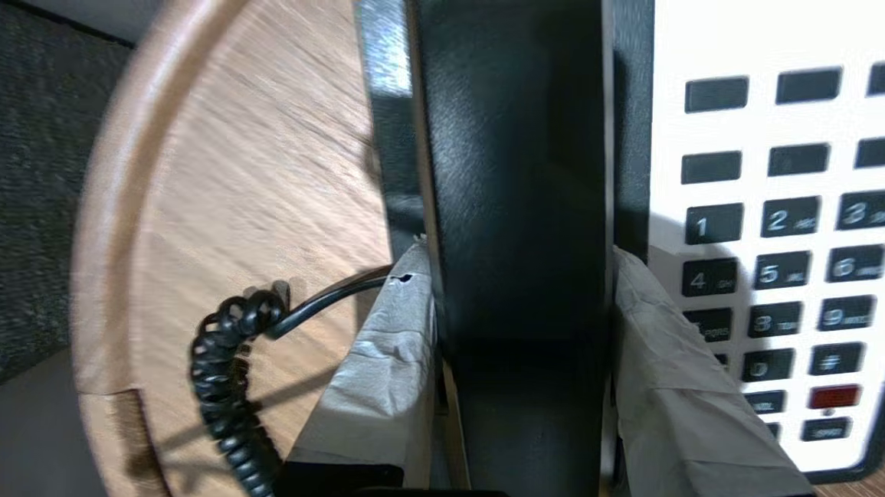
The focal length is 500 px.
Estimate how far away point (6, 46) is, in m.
0.349
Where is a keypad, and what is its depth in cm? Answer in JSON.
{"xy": [790, 219], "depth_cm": 13.7}
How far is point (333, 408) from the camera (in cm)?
8.6
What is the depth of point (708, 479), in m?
0.074
